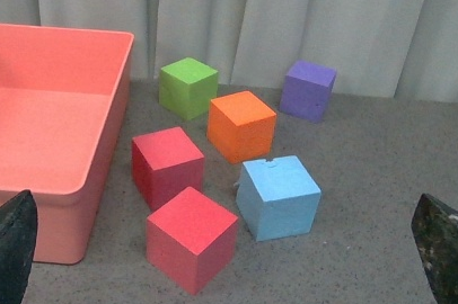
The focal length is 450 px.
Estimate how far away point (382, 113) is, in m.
0.689
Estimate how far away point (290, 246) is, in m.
0.459
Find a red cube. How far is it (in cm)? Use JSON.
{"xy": [192, 231], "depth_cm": 38.8}
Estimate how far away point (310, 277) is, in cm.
42.7
